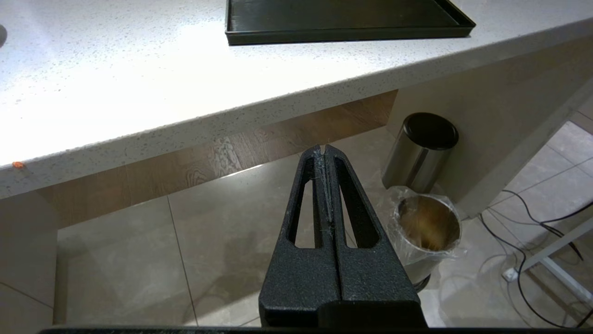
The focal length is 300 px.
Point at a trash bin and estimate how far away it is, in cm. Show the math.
Location: (427, 139)
Edge pixels: (394, 144), (443, 165)
Size in the image = √((443 − 394)² + (165 − 144)²) = 53 px
True size ≈ 19.4 cm
Depth = focal length × true size ÷ size in the image = 300 × 19.4 ÷ 53 = 109.8 cm
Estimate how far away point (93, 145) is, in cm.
26.9
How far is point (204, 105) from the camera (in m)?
0.30
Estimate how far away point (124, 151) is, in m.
0.29
